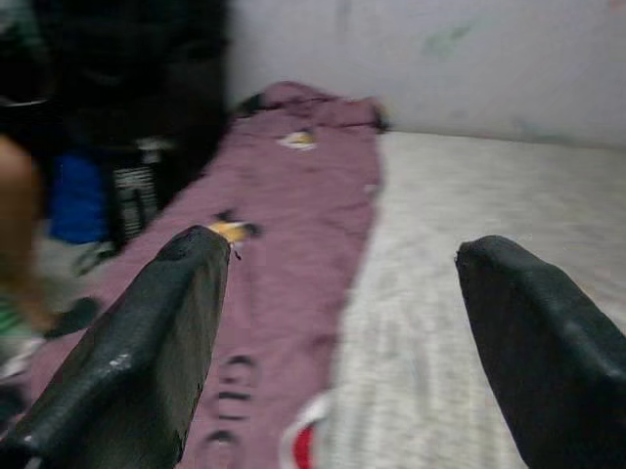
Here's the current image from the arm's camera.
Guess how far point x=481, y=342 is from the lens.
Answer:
9.1 cm from the camera.
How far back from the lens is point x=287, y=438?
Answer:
40.8 cm.
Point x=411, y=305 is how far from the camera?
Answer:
It's roughly 62.7 cm from the lens.
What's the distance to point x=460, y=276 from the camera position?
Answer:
Looks like 10.4 cm.
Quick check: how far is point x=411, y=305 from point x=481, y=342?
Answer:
roughly 55.5 cm
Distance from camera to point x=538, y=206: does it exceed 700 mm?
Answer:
Yes.
